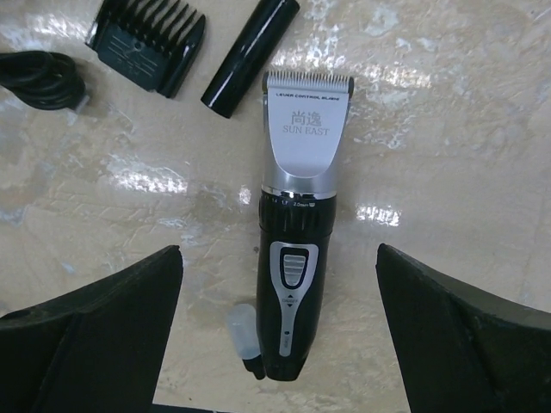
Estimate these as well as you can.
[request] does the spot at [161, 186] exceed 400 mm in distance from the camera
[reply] No.
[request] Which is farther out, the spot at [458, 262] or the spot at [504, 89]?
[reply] spot at [458, 262]
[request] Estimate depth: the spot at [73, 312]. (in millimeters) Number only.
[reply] 74
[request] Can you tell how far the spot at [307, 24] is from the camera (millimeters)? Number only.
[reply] 175
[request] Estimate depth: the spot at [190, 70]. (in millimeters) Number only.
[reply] 183
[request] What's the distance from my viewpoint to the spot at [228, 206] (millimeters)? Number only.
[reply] 206
